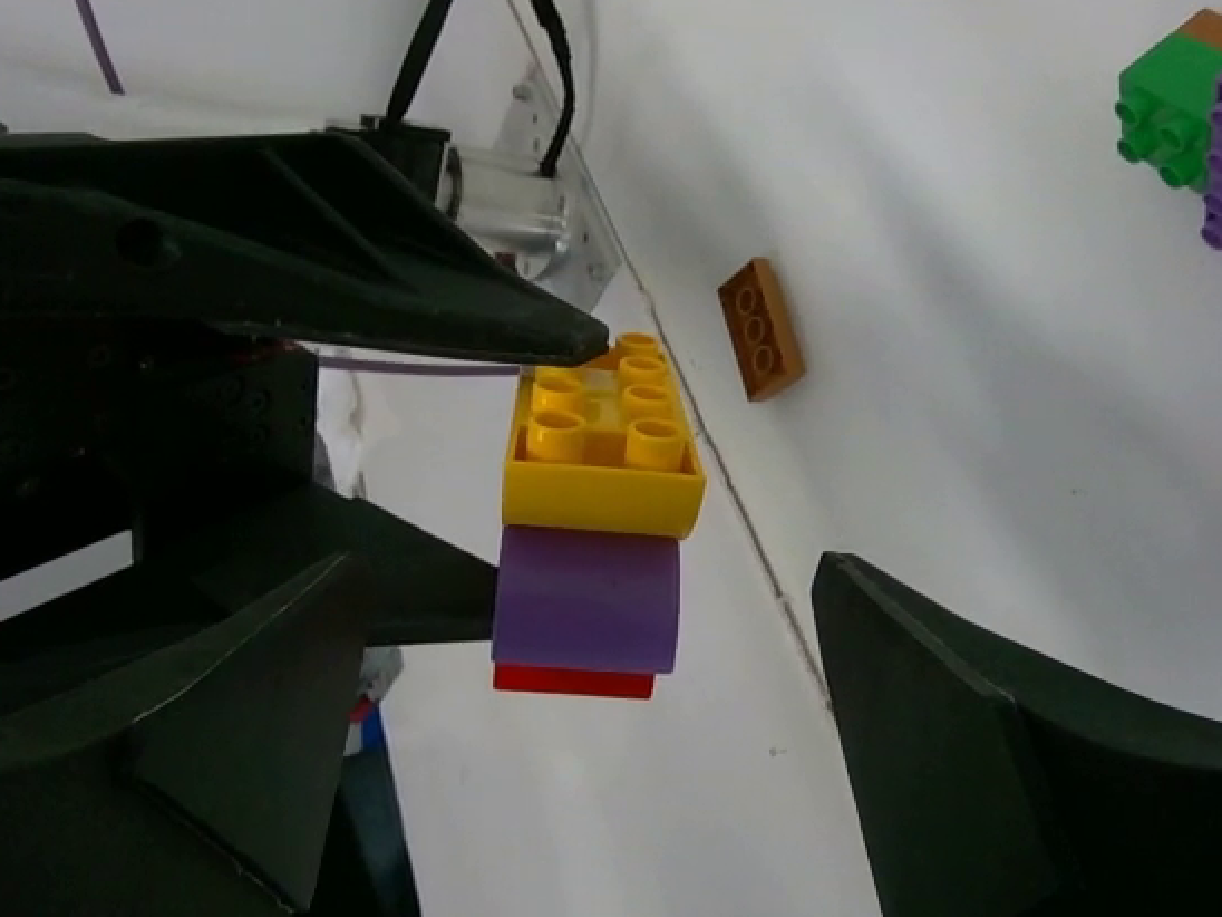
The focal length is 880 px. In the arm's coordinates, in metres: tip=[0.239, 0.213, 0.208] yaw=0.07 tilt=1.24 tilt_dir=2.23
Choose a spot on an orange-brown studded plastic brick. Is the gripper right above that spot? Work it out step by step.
Orange-brown studded plastic brick: pixel (752, 300)
Spot straight below the gripper: (604, 572)
Gap right in the image ≈ -0.188 m, ignoring height (the point only appears right of the landing spot because of the viewpoint)
Gap up in the image ≈ 0.106 m
Image right, in the arm's axes = (cos(yaw), sin(yaw)) = (cos(0.07), sin(0.07)) = (0.998, 0.070)
Image up, in the arm's axes = (-sin(yaw), cos(yaw)) = (-0.070, 0.998)
Move = gap right * image right + gap up * image up = -0.188 * (0.998, 0.070) + 0.106 * (-0.070, 0.998) = (-0.195, 0.093) m
Target = tip + move = (0.239, 0.213) + (-0.195, 0.093) = (0.044, 0.306) m
Distance to move = sqrt((-0.195)^2 + 0.093^2) = 0.216 m
Lined up (within 0.02 m)? 0.216 >= 0.02, so no
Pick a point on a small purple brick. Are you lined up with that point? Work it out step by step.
Small purple brick: pixel (587, 601)
Spot straight below the gripper: (604, 572)
Gap right in the image ≈ 0.001 m
Gap up in the image ≈ -0.004 m
Image right, in the arm's axes = (cos(yaw), sin(yaw)) = (cos(0.07), sin(0.07)) = (0.998, 0.070)
Image up, in the arm's axes = (-sin(yaw), cos(yaw)) = (-0.070, 0.998)
Move = gap right * image right + gap up * image up = 0.001 * (0.998, 0.070) + (-0.004) * (-0.070, 0.998) = (0.001, -0.004) m
Target = tip + move = (0.239, 0.213) + (0.001, -0.004) = (0.240, 0.209) m
Distance to move = sqrt(0.001^2 + (-0.004)^2) = 0.004 m
Lined up (within 0.02 m)? 0.004 < 0.02, so yes
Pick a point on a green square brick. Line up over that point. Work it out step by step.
Green square brick: pixel (1167, 88)
Spot straight below the gripper: (604, 572)
Gap right in the image ≈ 0.015 m
Gap up in the image ≈ 0.124 m
Image right, in the arm's axes = (cos(yaw), sin(yaw)) = (cos(0.07), sin(0.07)) = (0.998, 0.070)
Image up, in the arm's axes = (-sin(yaw), cos(yaw)) = (-0.070, 0.998)
Move = gap right * image right + gap up * image up = 0.015 * (0.998, 0.070) + 0.124 * (-0.070, 0.998) = (0.006, 0.125) m
Target = tip + move = (0.239, 0.213) + (0.006, 0.125) = (0.245, 0.338) m
Distance to move = sqrt(0.006^2 + 0.125^2) = 0.125 m
Lined up to begin with (within 0.02 m)? 0.125 >= 0.02, so no
